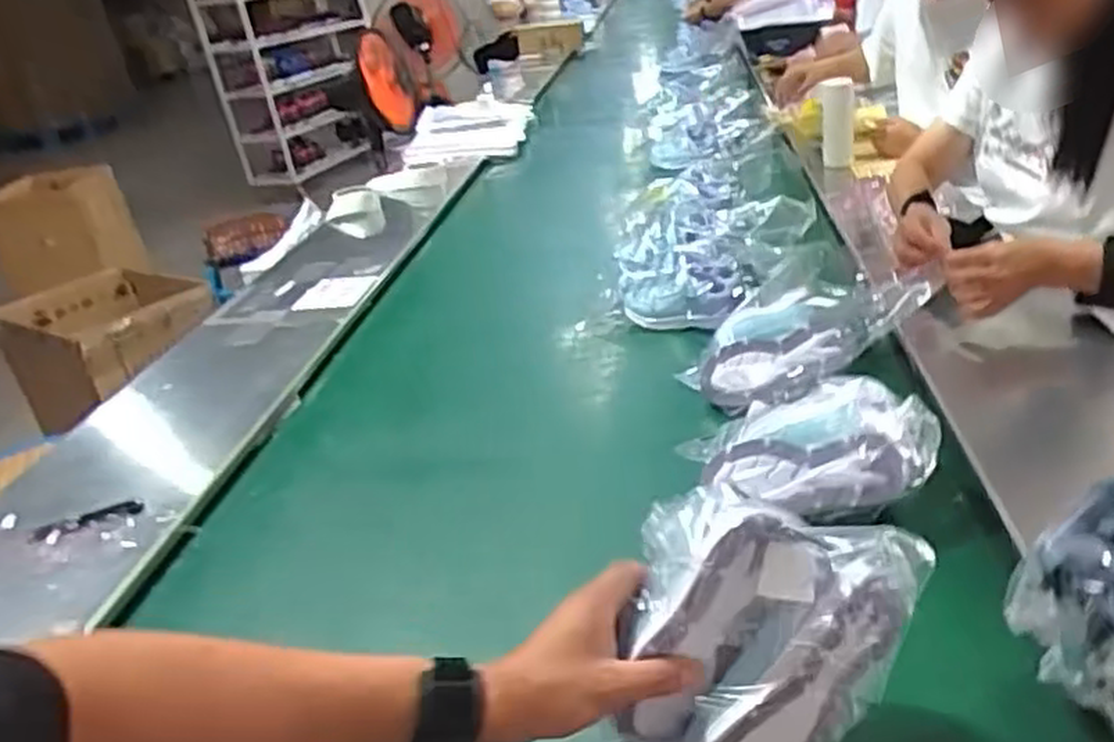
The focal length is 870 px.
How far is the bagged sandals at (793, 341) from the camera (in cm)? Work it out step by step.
Edges: (680, 380), (937, 283)
Real size ≈ 35.1 cm
Apparent size = √((937 − 680)² + (380 − 283)²) = 275 px
Distance from the camera = focal length × real size ÷ apparent size = 870 × 35.1 ÷ 275 = 111.0 cm
